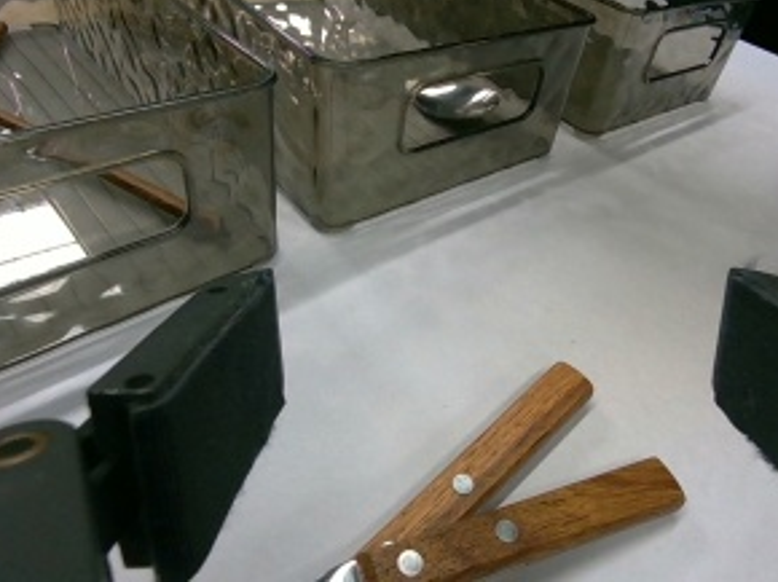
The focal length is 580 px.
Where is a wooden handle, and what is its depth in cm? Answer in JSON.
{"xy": [535, 417], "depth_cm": 18.3}
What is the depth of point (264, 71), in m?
0.187
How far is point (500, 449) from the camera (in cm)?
17.2
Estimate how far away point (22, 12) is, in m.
0.335
